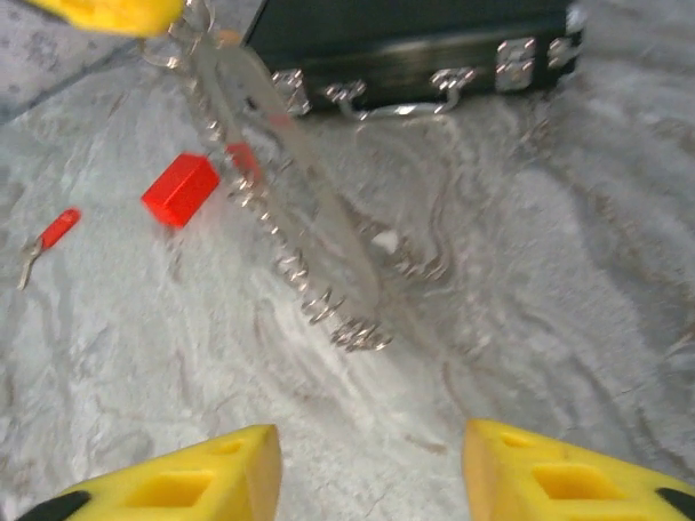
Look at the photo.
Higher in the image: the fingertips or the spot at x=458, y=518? the fingertips
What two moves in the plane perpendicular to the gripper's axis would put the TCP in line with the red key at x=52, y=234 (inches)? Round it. left by 11, then down by 3
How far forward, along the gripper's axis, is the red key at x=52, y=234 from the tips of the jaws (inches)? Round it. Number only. 12
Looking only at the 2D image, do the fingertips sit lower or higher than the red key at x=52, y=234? lower
